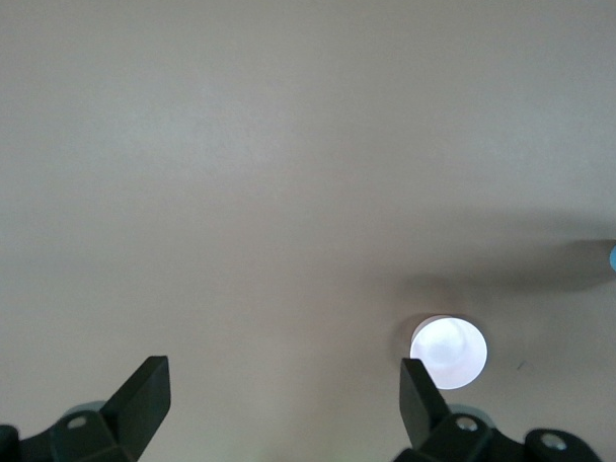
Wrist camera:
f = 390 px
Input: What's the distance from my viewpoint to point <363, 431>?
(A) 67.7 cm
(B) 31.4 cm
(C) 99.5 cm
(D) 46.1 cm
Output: (A)
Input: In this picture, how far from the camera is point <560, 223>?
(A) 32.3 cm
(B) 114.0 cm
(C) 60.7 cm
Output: (C)
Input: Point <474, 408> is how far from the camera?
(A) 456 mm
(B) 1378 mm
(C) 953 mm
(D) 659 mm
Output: (D)
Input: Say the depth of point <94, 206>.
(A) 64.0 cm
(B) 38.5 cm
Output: (A)
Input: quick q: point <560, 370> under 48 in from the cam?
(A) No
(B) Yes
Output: (B)
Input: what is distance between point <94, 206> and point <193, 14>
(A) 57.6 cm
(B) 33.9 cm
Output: (B)
